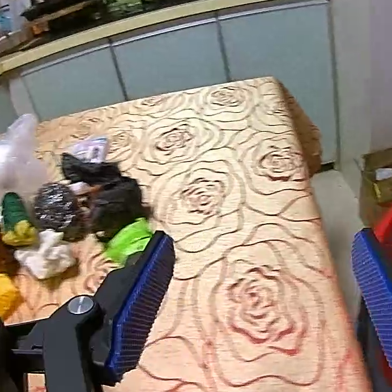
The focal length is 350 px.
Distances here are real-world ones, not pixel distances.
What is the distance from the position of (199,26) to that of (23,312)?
983mm

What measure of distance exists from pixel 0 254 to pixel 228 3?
975 millimetres

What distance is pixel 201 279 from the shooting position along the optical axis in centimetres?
28.2

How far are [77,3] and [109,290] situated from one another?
4.162ft

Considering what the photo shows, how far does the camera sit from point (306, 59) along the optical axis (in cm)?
108.0

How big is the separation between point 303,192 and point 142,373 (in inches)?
8.73

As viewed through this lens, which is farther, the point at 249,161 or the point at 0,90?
the point at 0,90

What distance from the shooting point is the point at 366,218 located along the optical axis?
106.4 centimetres

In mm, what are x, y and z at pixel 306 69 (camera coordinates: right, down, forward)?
(374, -435, 1101)

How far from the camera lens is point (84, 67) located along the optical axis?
1.09 meters

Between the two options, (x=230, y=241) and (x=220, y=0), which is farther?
(x=220, y=0)

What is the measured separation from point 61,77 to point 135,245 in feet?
3.33

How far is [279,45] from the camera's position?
1.05 meters

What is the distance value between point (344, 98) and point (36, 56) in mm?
1094

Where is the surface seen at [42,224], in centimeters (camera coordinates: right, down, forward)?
(-16.6, 3.4, 35.0)

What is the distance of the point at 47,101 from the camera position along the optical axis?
1.16 meters

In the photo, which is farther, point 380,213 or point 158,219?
point 380,213

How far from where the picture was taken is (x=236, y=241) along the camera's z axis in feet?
1.00

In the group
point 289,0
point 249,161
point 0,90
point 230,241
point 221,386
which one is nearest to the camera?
point 221,386

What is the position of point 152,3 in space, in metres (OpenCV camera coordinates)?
(-0.181, -0.675, 1.112)

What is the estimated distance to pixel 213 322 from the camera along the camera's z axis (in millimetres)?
246

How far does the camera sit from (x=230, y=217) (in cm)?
33.2

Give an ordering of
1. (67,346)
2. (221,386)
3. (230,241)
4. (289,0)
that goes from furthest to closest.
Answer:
1. (289,0)
2. (230,241)
3. (221,386)
4. (67,346)
